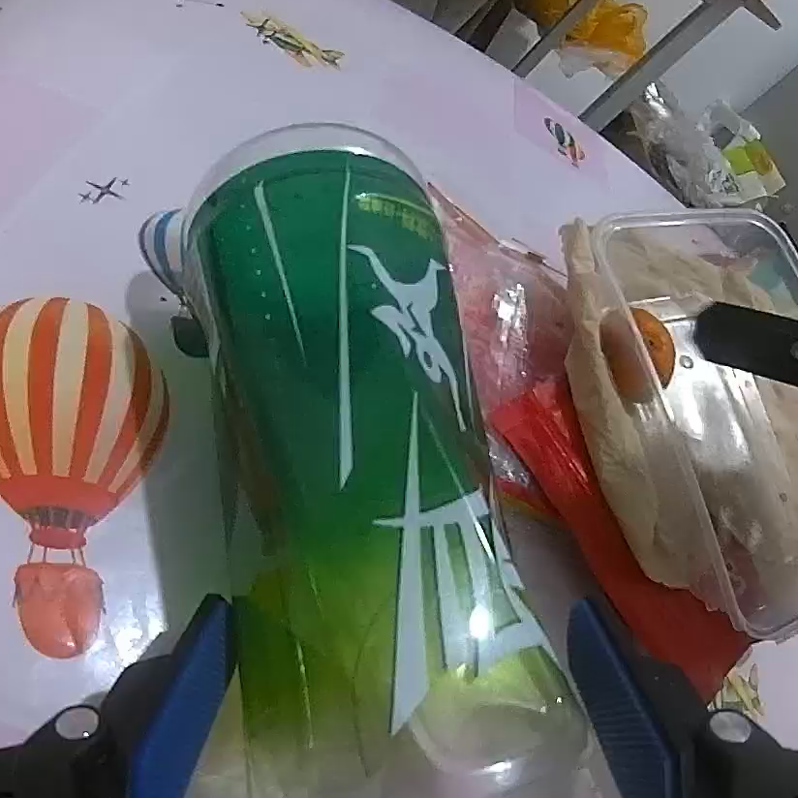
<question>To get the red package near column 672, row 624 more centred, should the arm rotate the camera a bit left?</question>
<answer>No</answer>
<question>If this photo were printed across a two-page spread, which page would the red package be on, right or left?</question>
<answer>Right</answer>
